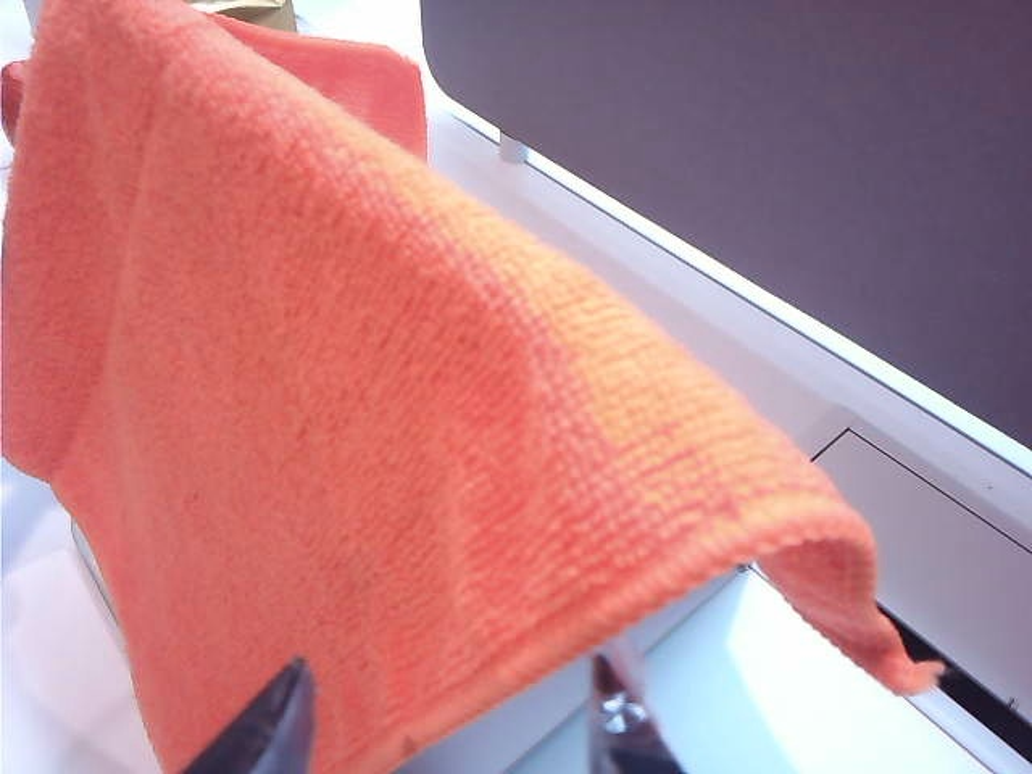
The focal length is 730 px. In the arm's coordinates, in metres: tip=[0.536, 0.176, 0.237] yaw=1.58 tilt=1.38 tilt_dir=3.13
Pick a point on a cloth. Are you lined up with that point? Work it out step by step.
Cloth: at (323, 403)
Spot straight below the gripper: (455, 735)
Gap right in the image ≈ -0.030 m
Gap up in the image ≈ 0.055 m
Image right, in the arm's axes = (cos(yaw), sin(yaw)) = (cos(1.58), sin(1.58)) = (-0.009, 1.000)
Image up, in the arm's axes = (-sin(yaw), cos(yaw)) = (-1.000, -0.009)
Move = gap right * image right + gap up * image up = -0.030 * (-0.009, 1.000) + 0.055 * (-1.000, -0.009) = (-0.055, -0.030) m
Target = tip + move = (0.536, 0.176) + (-0.055, -0.030) = (0.481, 0.146) m
Length of the move = sqrt((-0.055)^2 + (-0.030)^2) = 0.063 m
Lined up (within 0.02 m)? 0.063 >= 0.02, so no
